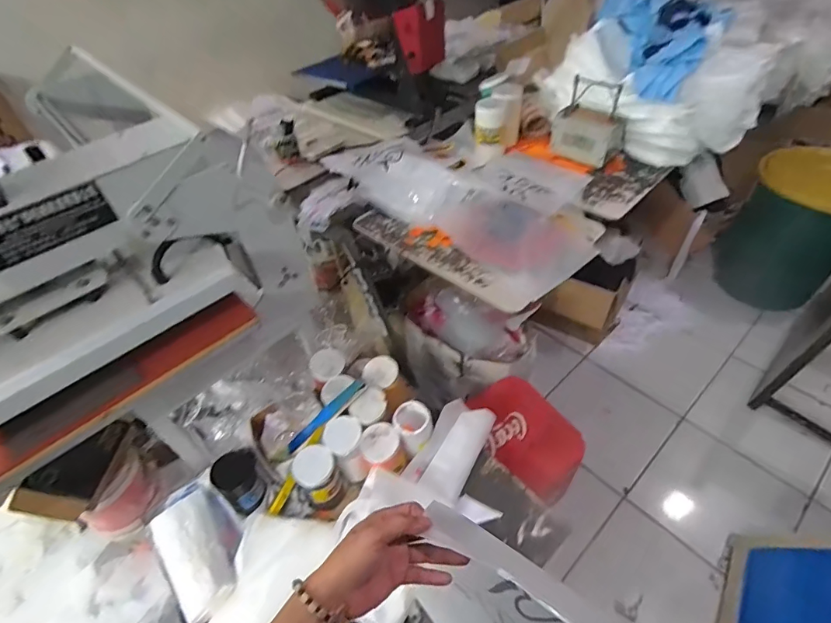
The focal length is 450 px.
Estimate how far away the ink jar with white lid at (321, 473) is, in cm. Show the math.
Edges: (302, 447), (336, 508)
True size: about 17.2 cm
Size in pixels = sqrt((336 - 302)^2 + (508 - 447)^2) = 70 px
Distance = focal length * true size / size in pixels = 450 * 17.2 / 70 = 110.6 cm
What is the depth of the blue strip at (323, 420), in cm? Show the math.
Edges: (287, 449), (364, 382)
True size: about 26.1 cm
Size in pixels = sqrt((364 - 287)^2 + (449 - 382)^2) = 102 px
Distance = focal length * true size / size in pixels = 450 * 26.1 / 102 = 115.1 cm
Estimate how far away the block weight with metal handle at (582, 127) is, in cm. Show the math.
Edges: (590, 79), (590, 168)
True size: about 26.4 cm
Size in pixels = 168 - 79 = 89 px
Distance = focal length * true size / size in pixels = 450 * 26.4 / 89 = 133.5 cm
